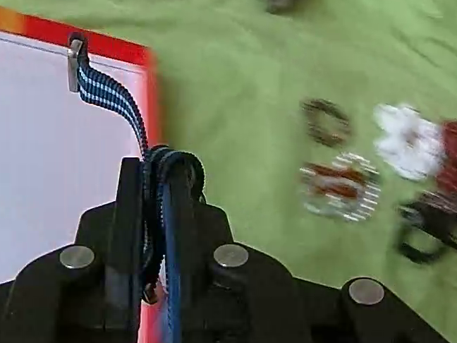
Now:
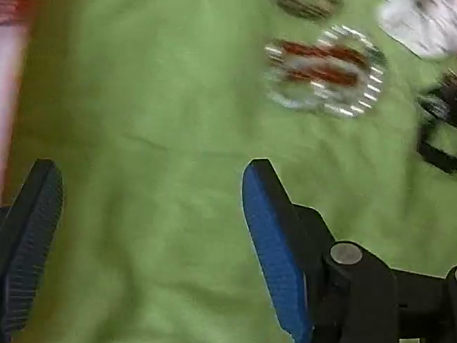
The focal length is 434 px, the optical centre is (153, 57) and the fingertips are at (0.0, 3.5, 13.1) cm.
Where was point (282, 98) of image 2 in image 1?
[309, 205]
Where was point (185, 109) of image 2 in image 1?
[249, 212]
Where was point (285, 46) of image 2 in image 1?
[314, 168]
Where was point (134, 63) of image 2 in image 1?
[215, 176]
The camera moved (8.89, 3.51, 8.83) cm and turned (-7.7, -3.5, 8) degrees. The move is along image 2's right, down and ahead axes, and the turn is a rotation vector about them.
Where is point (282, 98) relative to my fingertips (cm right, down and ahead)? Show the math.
In image 1: (309, 205)
Lens distortion: too large to triangulate
Estimated depth ≈ 24.8 cm
Right of the camera ≈ 7.6 cm
Down from the camera ≈ 2.4 cm
From the fingertips = (right, down, depth) - fingertips = (7.6, 2.4, 24.8) - (0.0, 3.5, 13.1) = (7.6, -1.1, 11.7) cm
If I closed now, would that point be between the fingertips? no
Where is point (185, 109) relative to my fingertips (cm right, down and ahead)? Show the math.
In image 1: (249, 212)
Lens distortion: too large to triangulate
Estimated depth ≈ 23.0 cm
Right of the camera = (x - centre x) * depth / focal length = (185 - 153) * 23.0 / 434 = 1.7 cm
Down from the camera = (y - centre y) * depth / focal length = (109 - 57) * 23.0 / 434 = 2.8 cm
From the fingertips = (right, down, depth) - fingertips = (1.7, 2.8, 23.0) - (0.0, 3.5, 13.1) = (1.7, -0.7, 9.9) cm
If I closed now, would that point be between the fingertips? no
